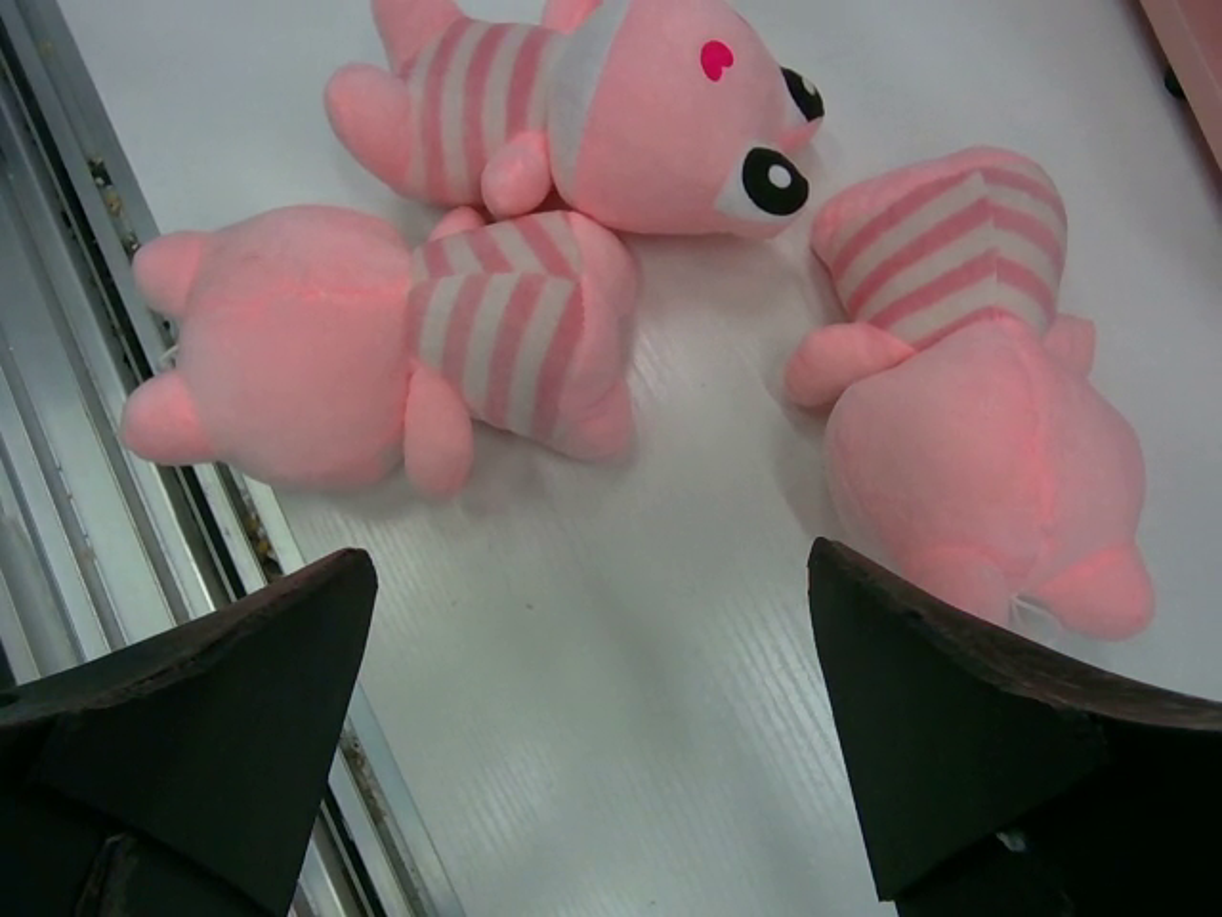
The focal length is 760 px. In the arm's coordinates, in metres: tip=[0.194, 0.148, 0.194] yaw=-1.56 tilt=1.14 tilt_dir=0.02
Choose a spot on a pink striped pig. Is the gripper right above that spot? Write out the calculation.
Pink striped pig: pixel (346, 354)
Going straight down, the gripper lands at: (613, 620)
Error right in the image ≈ -0.092 m
Error up in the image ≈ 0.088 m
Image right, in the arm's axes = (cos(yaw), sin(yaw)) = (cos(-1.56), sin(-1.56)) = (0.011, -1.000)
Image up, in the arm's axes = (-sin(yaw), cos(yaw)) = (1.000, 0.011)
Move = error right × image right + error up × image up = -0.092 × (0.011, -1.000) + 0.088 × (1.000, 0.011) = (0.087, 0.093) m
Target = tip + move = (0.194, 0.148) + (0.087, 0.093) = (0.281, 0.241) m
Distance to move = √(0.087² + 0.093²) = 0.127 m
Lined up (within 0.02 m)? 0.127 ≥ 0.02, so no
